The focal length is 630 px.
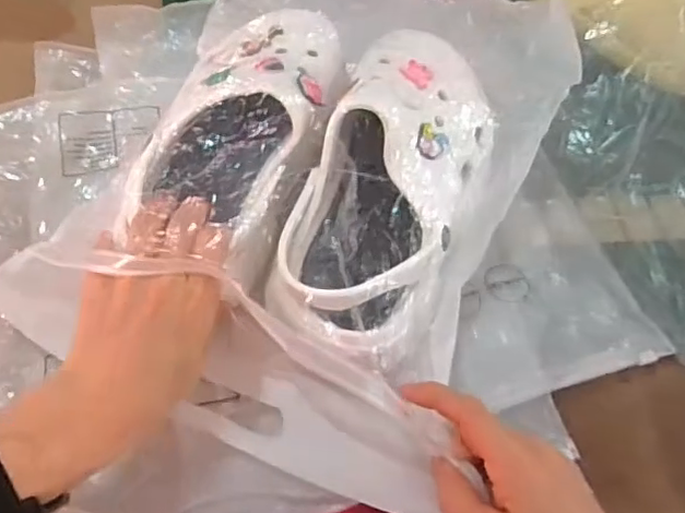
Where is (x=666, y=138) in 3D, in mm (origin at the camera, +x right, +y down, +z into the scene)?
(249, -96, 527)

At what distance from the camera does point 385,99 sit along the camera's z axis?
0.385 meters

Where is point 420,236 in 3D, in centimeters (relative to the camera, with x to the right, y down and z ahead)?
(4.2, -1.3, 37.0)

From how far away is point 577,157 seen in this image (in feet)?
1.672

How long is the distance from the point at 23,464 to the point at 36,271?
0.128 metres

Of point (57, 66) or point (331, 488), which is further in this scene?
point (57, 66)

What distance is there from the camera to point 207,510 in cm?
38.5

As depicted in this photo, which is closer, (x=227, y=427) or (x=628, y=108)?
(x=227, y=427)

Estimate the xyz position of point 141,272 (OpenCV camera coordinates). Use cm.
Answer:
(-10.8, 0.8, 33.1)

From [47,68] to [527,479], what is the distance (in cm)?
44.3

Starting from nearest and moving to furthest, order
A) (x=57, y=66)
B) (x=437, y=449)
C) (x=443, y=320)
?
(x=437, y=449) → (x=443, y=320) → (x=57, y=66)

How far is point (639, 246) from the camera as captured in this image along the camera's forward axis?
51.4 cm

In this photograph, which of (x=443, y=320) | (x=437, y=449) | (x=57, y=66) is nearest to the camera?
(x=437, y=449)

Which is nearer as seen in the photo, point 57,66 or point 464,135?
point 464,135

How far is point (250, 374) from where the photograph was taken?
41.6cm

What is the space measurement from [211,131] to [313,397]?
0.171 meters

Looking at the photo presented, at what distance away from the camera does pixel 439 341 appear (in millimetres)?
414

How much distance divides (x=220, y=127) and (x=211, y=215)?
6.2 centimetres

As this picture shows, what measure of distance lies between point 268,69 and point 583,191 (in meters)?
0.265

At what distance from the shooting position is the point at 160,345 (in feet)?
1.053

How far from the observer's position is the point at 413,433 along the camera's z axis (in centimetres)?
38.3

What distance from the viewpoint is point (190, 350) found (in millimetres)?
334

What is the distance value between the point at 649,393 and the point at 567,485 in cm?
16.8
